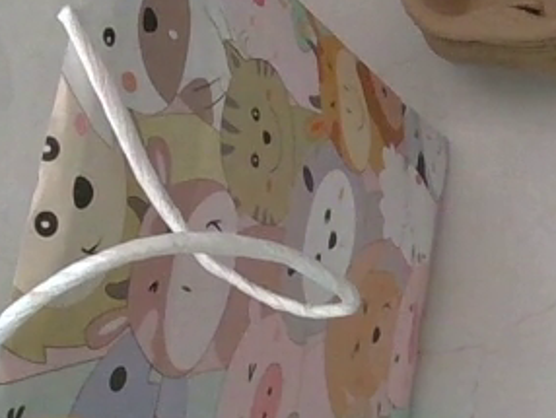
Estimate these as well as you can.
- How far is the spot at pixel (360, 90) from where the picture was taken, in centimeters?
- 31.2 centimeters
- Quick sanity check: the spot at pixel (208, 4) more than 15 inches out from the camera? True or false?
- false
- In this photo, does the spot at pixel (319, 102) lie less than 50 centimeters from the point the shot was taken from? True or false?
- true
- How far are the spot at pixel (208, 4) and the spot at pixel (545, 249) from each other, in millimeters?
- 231 millimeters
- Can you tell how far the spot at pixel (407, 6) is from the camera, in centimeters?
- 35.7 centimeters
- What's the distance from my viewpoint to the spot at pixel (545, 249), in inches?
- 14.7 inches
